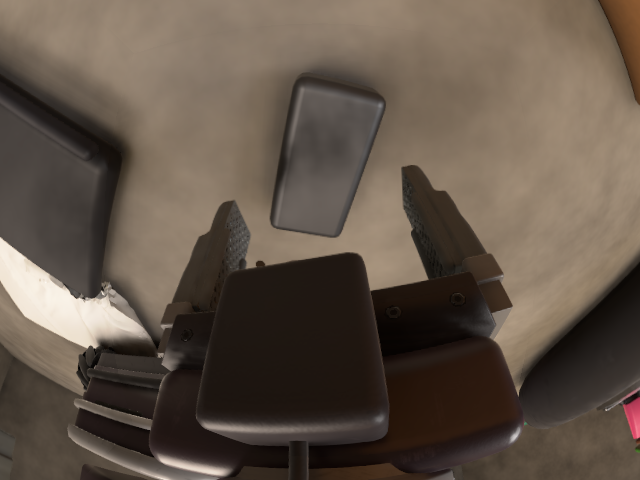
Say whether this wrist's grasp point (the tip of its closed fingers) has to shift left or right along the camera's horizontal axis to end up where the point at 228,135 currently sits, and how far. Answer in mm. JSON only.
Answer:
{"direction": "left", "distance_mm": 71}

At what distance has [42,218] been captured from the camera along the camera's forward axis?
0.630 feet

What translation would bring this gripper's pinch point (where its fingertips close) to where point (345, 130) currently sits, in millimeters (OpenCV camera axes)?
(16, -46, 5)

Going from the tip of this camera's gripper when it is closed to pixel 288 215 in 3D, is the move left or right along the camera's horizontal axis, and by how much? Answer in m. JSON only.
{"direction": "left", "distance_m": 0.024}

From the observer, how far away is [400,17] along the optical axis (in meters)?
0.137

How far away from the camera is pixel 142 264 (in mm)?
289

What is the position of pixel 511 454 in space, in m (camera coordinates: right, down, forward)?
(2.324, 2.603, 2.034)

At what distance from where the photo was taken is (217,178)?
22.0 centimetres

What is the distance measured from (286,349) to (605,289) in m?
0.769

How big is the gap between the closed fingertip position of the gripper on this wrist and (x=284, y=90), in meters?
0.089

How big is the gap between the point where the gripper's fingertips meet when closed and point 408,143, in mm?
100

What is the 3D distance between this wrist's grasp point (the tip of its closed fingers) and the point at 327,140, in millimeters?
42

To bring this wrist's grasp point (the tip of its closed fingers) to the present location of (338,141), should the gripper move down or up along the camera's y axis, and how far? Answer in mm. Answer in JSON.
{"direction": "up", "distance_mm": 41}

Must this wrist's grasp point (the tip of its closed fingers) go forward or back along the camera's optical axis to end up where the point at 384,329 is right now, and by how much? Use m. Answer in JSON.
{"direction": "back", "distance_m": 0.092}

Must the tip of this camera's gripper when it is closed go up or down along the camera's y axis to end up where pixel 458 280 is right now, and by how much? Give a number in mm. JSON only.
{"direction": "down", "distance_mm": 33}

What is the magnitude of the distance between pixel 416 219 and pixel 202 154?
17.2 centimetres

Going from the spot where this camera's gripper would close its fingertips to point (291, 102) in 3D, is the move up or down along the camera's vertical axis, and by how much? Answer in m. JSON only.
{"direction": "up", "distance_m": 0.062}

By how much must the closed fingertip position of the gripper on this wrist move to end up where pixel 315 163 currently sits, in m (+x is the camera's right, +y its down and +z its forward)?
(-0.003, -0.029, 0.020)

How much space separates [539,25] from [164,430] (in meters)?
0.316

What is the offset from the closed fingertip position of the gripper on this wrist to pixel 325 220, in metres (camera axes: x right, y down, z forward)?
(0.004, 0.007, 0.052)
